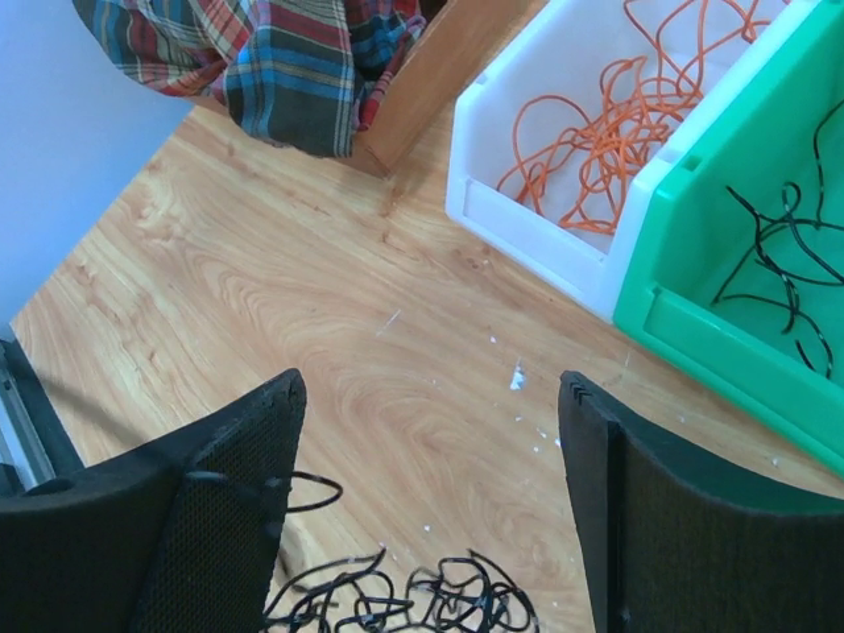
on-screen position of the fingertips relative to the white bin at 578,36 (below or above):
Below.
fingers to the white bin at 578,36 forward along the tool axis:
22.7 cm.
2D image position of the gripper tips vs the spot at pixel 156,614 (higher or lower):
Higher.
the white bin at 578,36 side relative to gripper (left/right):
Right.
